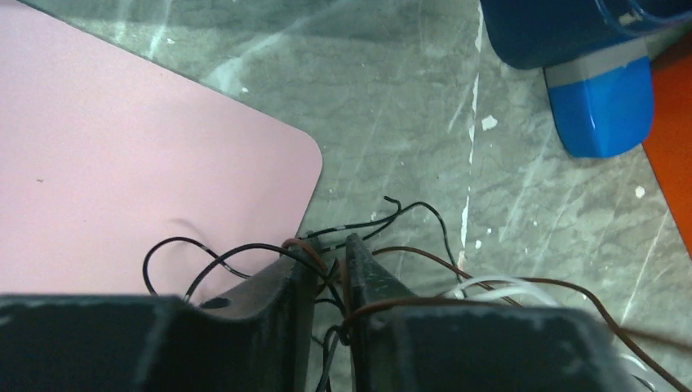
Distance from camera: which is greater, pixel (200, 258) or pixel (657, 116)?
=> pixel (657, 116)
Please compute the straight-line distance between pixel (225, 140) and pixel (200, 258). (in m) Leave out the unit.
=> 0.047
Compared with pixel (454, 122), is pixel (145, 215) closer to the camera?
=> Yes
